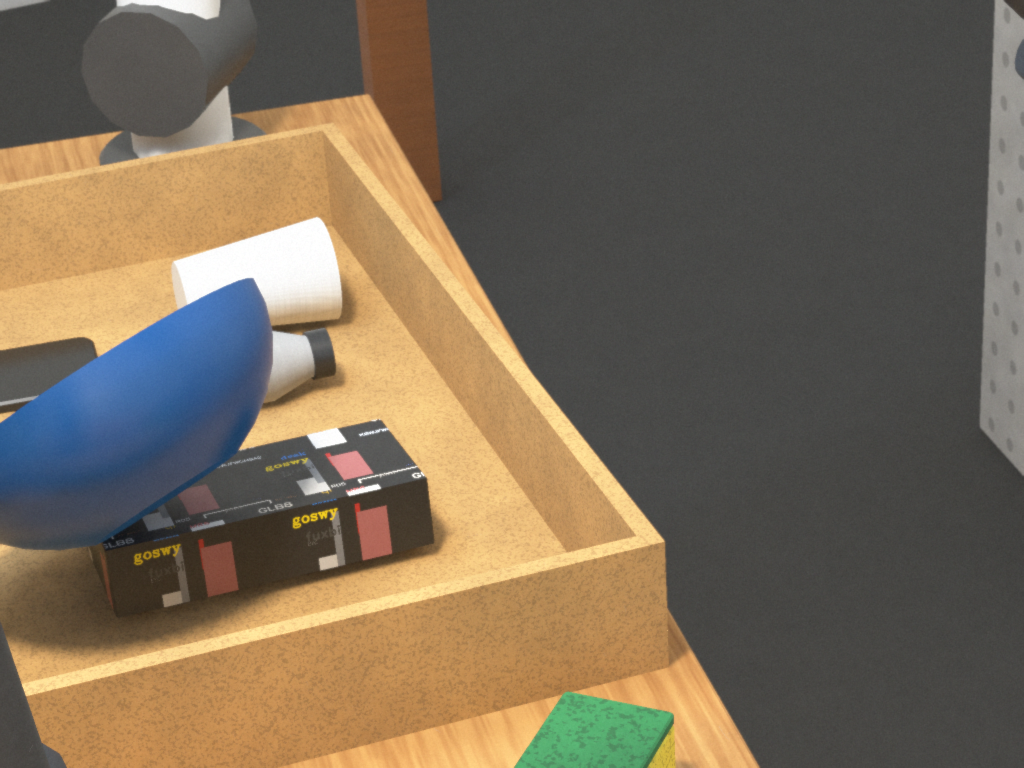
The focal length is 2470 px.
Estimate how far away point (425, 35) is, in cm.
354.2
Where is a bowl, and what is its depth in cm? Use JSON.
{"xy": [136, 423], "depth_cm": 118.4}
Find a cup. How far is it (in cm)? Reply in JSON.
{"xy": [277, 269], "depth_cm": 156.4}
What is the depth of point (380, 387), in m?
1.53
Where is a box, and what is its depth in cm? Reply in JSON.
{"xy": [271, 519], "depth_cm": 130.8}
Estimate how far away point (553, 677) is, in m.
1.23
